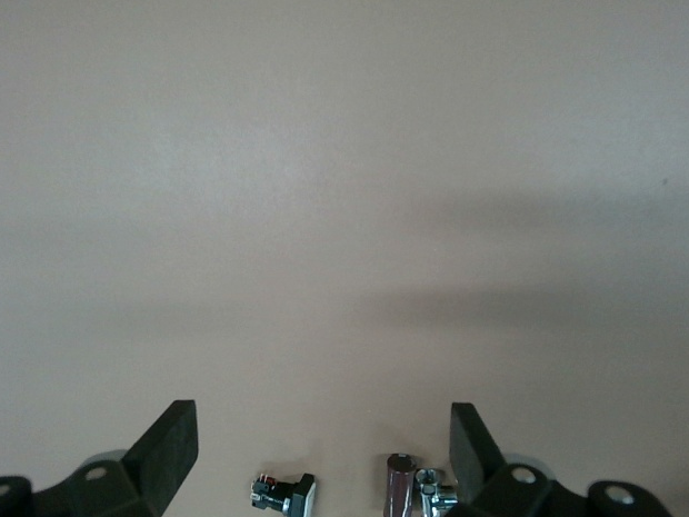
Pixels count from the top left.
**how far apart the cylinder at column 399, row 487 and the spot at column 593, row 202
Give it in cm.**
31.8 cm

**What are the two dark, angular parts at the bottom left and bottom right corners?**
The gripper's fingers

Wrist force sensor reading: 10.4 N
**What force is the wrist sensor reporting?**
The wrist sensor is reporting 10.4 N.

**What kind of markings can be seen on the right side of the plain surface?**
Soft, dark horizontal bands

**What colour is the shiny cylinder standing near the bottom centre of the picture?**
Brown

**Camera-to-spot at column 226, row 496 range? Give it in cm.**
45.7 cm

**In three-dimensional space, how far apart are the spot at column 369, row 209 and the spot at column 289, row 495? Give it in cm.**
29.7 cm

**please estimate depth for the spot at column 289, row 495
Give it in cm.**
43.1 cm

